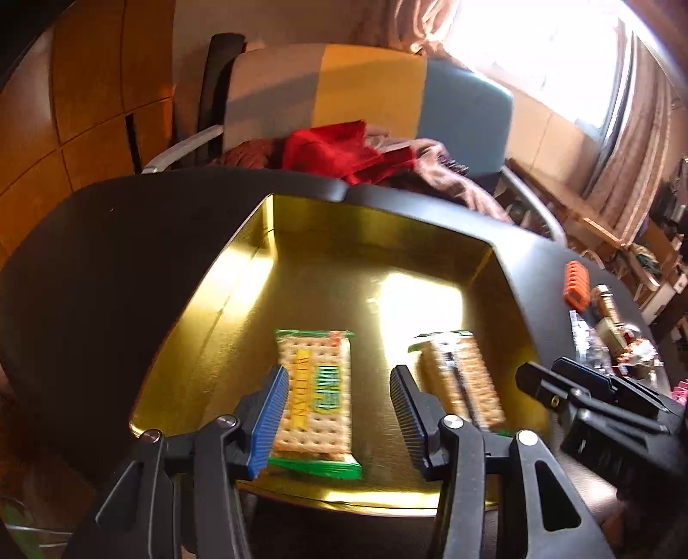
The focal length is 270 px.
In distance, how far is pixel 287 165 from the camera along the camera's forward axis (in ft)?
2.090

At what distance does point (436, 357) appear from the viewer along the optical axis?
0.190 metres

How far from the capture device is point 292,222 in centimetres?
30.2

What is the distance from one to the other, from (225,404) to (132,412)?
0.250ft

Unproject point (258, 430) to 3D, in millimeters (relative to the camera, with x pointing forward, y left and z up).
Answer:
(74, 26, -42)

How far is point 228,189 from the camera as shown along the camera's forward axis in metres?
0.413

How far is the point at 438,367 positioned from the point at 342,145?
0.711 m

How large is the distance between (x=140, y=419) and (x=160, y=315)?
5.66 inches

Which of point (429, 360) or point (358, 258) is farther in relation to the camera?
point (358, 258)

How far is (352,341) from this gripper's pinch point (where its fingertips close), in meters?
0.098

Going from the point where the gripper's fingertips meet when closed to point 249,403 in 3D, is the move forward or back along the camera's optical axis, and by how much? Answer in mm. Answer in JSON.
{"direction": "back", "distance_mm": 44}

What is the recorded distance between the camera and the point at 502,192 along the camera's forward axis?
111.9 centimetres

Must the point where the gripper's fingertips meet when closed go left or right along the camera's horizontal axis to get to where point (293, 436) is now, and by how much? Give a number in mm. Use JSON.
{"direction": "left", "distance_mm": 27}

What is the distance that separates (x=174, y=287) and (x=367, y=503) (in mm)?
279

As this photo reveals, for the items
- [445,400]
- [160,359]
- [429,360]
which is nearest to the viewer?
[160,359]

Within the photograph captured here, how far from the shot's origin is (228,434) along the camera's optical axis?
0.225ft

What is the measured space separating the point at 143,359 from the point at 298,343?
0.156m

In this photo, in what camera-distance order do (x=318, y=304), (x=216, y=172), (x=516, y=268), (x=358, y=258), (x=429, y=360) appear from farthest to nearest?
1. (x=216, y=172)
2. (x=516, y=268)
3. (x=358, y=258)
4. (x=318, y=304)
5. (x=429, y=360)

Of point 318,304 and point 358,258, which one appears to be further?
point 358,258

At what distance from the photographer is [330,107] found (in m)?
0.770

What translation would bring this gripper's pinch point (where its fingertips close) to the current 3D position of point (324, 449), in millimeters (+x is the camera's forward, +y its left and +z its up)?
(10, 8, -55)

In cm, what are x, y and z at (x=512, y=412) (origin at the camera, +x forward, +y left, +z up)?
(17.6, -14.9, -9.6)

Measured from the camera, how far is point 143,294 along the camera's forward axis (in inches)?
9.59

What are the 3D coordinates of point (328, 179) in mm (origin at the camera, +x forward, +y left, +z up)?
(464, 18, 229)

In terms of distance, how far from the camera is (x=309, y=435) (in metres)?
0.145

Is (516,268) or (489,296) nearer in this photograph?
(489,296)

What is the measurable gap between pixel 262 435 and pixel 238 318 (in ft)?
0.546
